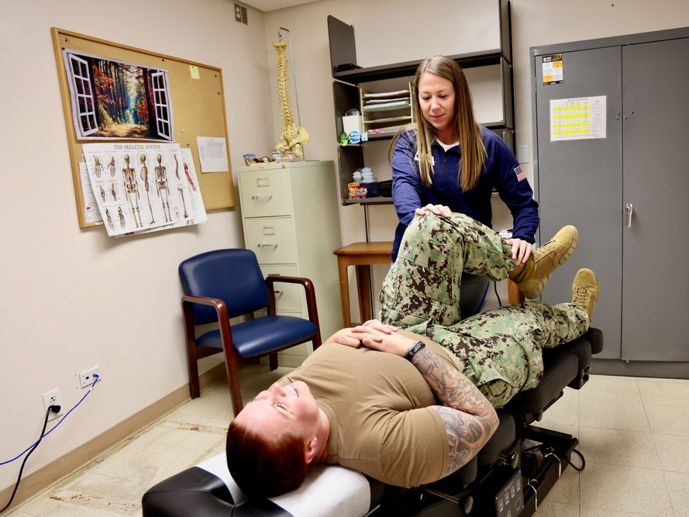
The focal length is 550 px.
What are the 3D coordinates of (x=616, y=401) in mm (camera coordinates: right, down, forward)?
(1344, 708, 2695)

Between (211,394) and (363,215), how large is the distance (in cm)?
153

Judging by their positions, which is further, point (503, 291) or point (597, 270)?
point (503, 291)

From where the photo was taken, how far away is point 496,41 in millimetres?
3289

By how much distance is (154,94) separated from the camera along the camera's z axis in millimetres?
2903

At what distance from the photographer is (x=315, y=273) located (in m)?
3.51

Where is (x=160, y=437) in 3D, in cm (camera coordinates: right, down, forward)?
(-88, 86, 268)

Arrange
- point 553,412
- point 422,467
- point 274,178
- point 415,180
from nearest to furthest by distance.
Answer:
point 422,467, point 415,180, point 553,412, point 274,178

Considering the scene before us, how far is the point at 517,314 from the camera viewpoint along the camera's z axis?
5.85 ft

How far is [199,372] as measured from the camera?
10.6ft

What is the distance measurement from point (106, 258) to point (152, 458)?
94 cm

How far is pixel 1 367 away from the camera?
2.17 m

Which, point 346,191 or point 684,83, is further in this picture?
point 346,191

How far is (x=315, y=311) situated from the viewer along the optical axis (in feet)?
10.2

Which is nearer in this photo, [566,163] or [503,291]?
[566,163]

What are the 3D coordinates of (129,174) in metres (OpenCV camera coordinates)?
(-1.04, -0.41, 2.71)

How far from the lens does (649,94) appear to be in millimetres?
2705

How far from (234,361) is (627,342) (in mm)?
2074

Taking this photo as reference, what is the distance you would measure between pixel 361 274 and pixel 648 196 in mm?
1803

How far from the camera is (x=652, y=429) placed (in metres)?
2.39

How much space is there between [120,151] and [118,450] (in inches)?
55.3

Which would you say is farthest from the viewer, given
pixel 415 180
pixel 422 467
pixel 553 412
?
pixel 553 412

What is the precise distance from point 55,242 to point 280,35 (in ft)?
6.83
